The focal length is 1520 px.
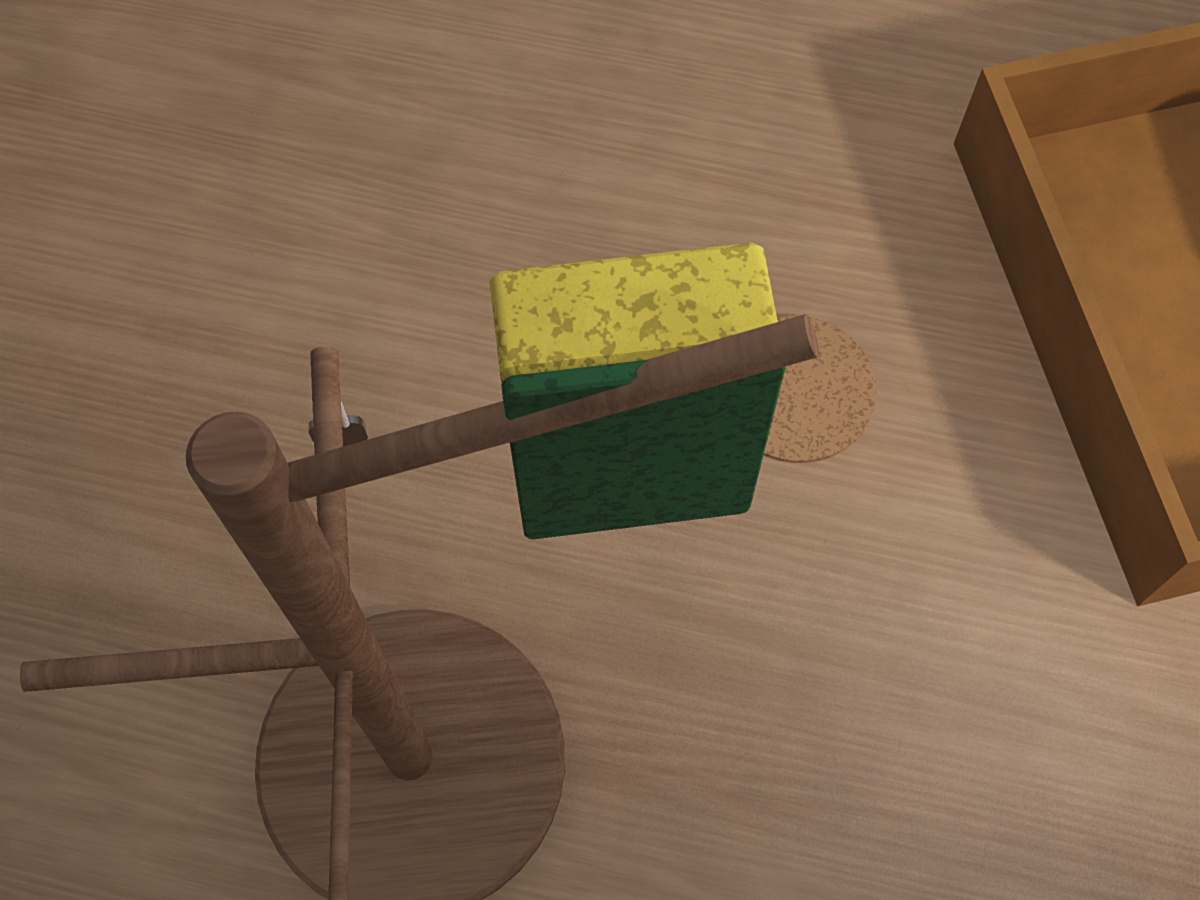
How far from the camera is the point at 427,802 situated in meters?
0.76

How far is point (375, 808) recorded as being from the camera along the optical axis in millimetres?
757

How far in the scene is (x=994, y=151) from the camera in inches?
33.99

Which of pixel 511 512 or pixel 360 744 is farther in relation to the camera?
pixel 511 512

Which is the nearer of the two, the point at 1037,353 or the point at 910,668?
the point at 910,668

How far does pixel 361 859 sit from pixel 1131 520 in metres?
0.43

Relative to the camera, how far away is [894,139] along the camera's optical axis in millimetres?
924

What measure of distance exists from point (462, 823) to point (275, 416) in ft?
0.83

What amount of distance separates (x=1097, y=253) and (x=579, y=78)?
1.077 feet

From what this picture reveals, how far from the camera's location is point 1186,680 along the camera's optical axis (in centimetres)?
79.7

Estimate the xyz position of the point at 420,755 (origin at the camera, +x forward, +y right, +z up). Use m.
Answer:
(0.730, -0.086, -0.147)

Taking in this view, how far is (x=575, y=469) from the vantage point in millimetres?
424

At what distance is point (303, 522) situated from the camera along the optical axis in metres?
0.43

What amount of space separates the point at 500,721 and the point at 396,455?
0.40 m

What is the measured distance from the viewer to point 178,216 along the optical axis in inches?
35.53

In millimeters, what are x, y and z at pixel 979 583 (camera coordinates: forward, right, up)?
(817, 204, -72)

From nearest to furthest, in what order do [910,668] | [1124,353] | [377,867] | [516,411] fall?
[516,411], [377,867], [910,668], [1124,353]
